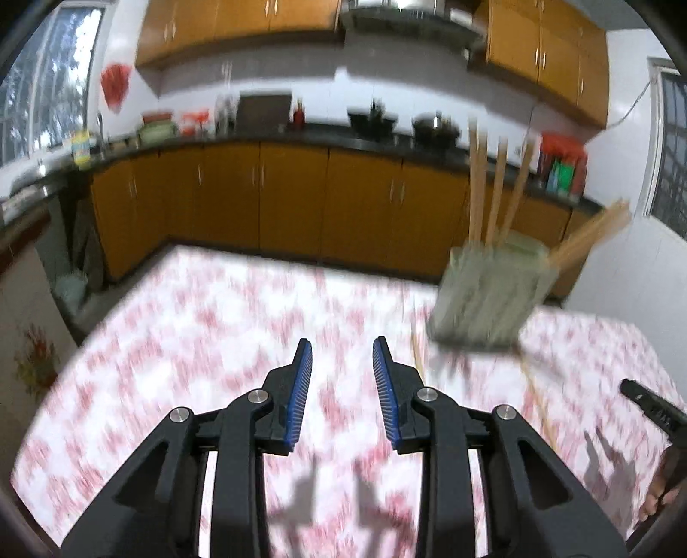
Input: Camera-wise, the spot at pixel column 263, row 234 or the worktop at column 214, row 309, which is closer?
Output: the worktop at column 214, row 309
Input: how far is the spot at pixel column 198, row 168 from the grey-green slotted holder at column 489, row 296 in real life
Output: approx. 163 cm
Input: Of the two, the spot at pixel column 451, row 487 and the grey-green slotted holder at column 489, row 296, which one is farther back?
Output: the grey-green slotted holder at column 489, row 296
